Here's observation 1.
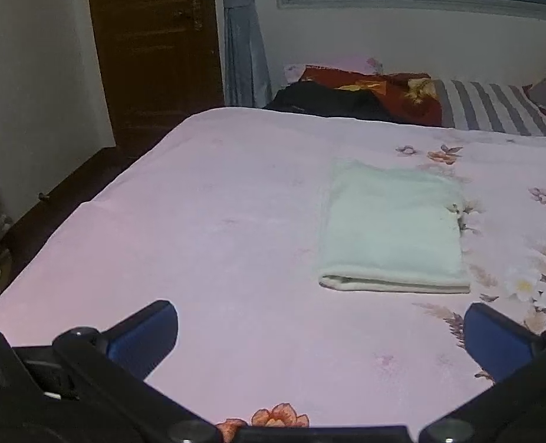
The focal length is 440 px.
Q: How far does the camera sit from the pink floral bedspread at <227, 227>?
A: 0.617 m
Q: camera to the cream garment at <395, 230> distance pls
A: 0.529 m
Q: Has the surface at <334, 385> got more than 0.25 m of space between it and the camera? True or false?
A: true
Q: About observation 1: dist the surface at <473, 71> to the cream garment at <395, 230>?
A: 1.920 m
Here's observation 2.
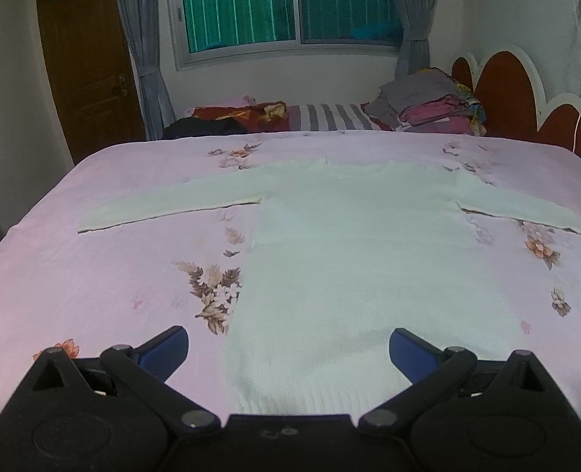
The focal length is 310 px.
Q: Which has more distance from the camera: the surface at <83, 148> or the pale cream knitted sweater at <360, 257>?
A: the surface at <83, 148>
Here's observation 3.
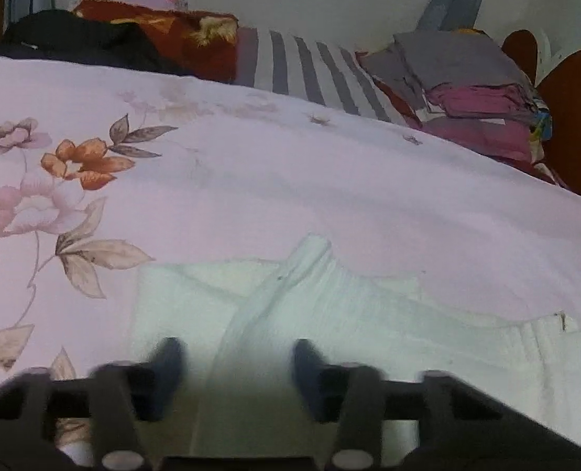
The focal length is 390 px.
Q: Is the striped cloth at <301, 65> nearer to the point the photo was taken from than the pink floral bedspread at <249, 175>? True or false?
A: false
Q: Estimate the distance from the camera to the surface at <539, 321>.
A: 0.234 m
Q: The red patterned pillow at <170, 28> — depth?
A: 0.978 m
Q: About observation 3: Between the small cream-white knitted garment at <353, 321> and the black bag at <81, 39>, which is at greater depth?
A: the black bag
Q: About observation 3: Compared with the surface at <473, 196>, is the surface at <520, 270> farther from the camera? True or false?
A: false
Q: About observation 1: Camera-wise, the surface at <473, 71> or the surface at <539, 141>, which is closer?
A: the surface at <539, 141>
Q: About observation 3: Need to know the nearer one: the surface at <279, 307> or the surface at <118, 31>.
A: the surface at <279, 307>
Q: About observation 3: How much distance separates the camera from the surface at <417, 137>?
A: 0.389 m
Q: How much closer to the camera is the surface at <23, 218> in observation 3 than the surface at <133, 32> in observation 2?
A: 1.405 m
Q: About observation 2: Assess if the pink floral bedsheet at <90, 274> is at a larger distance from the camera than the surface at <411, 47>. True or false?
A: false
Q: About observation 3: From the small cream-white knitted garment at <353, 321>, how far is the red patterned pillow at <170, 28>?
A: 1.086 m
